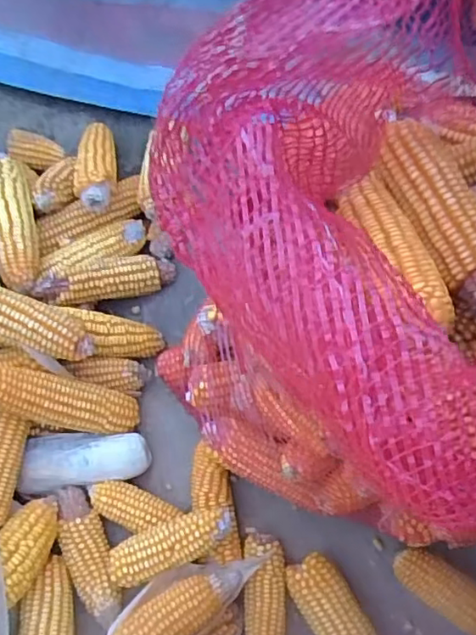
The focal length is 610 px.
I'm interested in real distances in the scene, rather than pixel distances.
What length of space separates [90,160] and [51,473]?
326 mm

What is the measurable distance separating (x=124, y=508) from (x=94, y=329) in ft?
0.594

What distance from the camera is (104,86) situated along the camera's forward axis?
753 millimetres

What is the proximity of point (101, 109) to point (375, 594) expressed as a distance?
616 mm

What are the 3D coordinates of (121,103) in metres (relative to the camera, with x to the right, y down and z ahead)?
(-0.136, -0.246, 0.751)

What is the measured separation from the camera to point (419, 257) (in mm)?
400

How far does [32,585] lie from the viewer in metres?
0.522

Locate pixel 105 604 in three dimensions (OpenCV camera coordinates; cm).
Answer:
(-12.2, 26.3, 53.6)

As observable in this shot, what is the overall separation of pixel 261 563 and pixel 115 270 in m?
0.336

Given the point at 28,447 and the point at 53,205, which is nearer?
the point at 28,447

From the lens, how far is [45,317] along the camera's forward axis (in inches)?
21.93

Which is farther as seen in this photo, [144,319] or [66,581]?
[144,319]

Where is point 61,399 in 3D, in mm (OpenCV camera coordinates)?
(-164, 77, 563)

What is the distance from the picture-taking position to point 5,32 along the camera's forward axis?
0.740 m

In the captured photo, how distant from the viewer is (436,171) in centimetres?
42.4

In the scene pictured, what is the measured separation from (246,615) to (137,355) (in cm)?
28.2

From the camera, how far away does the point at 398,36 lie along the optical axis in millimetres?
390

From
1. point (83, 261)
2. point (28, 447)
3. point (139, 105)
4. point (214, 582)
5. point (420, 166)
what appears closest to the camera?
point (420, 166)

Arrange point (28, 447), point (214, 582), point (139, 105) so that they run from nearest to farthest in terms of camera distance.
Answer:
point (214, 582) < point (28, 447) < point (139, 105)

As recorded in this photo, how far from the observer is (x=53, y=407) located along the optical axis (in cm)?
55.9

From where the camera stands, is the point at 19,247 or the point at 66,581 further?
the point at 19,247

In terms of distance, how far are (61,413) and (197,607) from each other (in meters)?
0.214

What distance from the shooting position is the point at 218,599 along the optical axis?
0.508m
